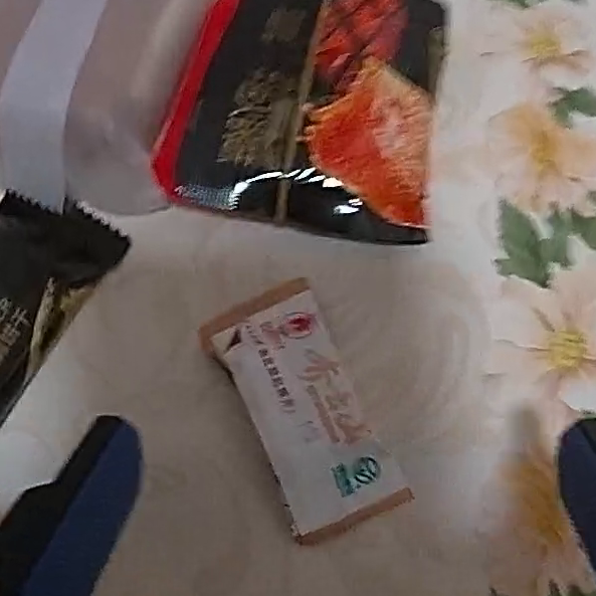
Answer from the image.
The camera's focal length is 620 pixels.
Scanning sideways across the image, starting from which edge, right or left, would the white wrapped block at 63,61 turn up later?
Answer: Right
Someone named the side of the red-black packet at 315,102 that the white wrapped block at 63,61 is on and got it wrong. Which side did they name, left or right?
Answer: Right
